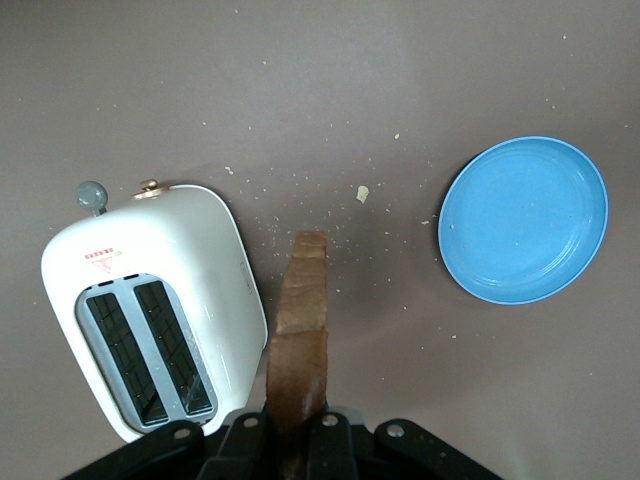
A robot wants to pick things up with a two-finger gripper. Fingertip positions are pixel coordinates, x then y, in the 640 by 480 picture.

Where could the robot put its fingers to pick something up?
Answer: [[459, 150], [502, 198]]

